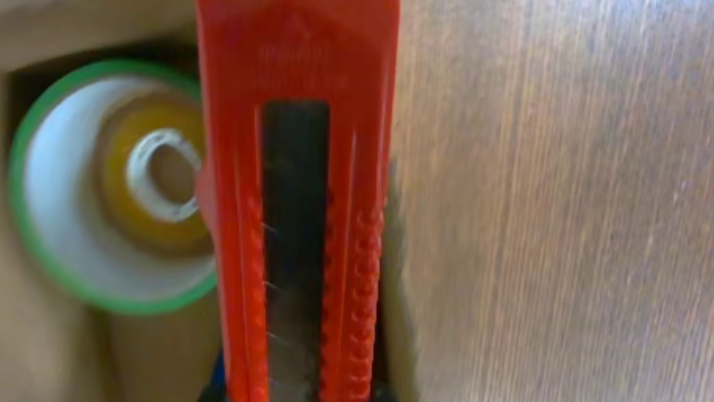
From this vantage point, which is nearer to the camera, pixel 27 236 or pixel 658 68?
pixel 27 236

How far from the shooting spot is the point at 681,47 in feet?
0.731

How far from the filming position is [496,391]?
0.244 m

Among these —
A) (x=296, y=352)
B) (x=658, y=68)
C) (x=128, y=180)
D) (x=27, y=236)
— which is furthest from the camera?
(x=658, y=68)

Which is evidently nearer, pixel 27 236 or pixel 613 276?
pixel 27 236

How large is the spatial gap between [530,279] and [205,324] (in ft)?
0.492

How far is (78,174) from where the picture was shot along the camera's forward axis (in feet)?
0.638

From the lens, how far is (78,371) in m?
0.204

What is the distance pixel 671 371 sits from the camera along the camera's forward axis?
0.246 metres

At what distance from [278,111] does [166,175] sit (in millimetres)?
158

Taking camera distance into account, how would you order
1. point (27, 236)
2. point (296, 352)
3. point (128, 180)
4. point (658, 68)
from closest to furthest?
point (296, 352) → point (27, 236) → point (128, 180) → point (658, 68)

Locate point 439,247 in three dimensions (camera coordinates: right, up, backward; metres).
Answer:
(0.036, -0.021, -0.232)

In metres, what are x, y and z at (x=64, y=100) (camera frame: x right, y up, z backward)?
(-0.104, 0.036, -0.172)

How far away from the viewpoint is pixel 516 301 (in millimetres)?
237

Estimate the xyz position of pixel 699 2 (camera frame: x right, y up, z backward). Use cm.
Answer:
(13.5, 7.8, -22.0)

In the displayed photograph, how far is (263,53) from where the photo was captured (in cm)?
6.3

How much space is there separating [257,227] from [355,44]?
0.028m

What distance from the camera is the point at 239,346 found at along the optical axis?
7.6cm

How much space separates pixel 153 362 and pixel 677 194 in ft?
0.812

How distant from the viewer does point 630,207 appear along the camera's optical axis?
0.762 feet

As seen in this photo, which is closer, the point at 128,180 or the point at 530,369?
the point at 128,180

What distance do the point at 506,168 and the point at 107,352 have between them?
7.92 inches

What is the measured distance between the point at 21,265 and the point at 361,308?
0.522 ft
